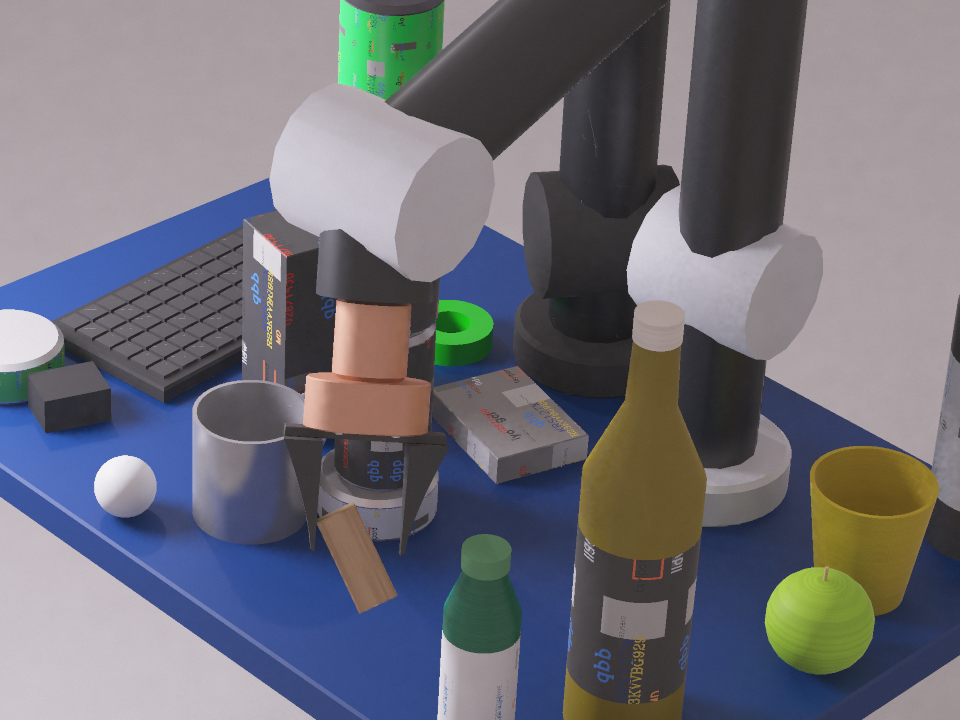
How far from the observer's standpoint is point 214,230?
2.444 m

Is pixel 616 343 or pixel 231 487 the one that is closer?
pixel 231 487

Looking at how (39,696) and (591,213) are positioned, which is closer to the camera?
(591,213)

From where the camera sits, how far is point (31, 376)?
86.43 inches

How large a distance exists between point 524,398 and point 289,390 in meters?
0.203

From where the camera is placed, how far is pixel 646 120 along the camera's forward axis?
217.3 cm

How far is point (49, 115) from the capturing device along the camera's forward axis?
3.898 meters

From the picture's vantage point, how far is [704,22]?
77.23 inches

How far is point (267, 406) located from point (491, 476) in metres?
0.171

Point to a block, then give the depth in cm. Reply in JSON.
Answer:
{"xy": [69, 397], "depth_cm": 217.5}

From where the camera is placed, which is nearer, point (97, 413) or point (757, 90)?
point (757, 90)

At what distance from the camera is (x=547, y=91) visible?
1830 millimetres

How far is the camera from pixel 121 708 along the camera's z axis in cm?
288.1

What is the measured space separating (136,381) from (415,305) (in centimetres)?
31.6

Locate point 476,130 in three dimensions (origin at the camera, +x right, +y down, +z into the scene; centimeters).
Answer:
(-0.2, -13.7, 180.9)

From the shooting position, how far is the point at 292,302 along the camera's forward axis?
212.2 centimetres

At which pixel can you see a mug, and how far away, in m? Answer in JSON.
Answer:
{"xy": [246, 462], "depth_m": 2.043}

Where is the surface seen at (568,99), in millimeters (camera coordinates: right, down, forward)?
(64, -187, 2180)

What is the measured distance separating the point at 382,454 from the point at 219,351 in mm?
252
